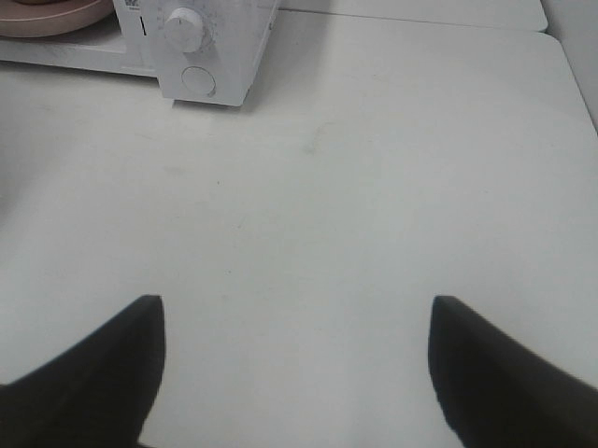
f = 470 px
What's the distance to the point at <471, 382> from the camera position?
(A) 99 mm (B) 189 mm
Answer: A
which one closer to camera, the point at <132, 262> or the point at <182, 147>?
(A) the point at <132, 262> (B) the point at <182, 147>
Answer: A
Can you tell how far the point at <593, 195> is from the camera?
(A) 467 mm (B) 275 mm
Answer: A
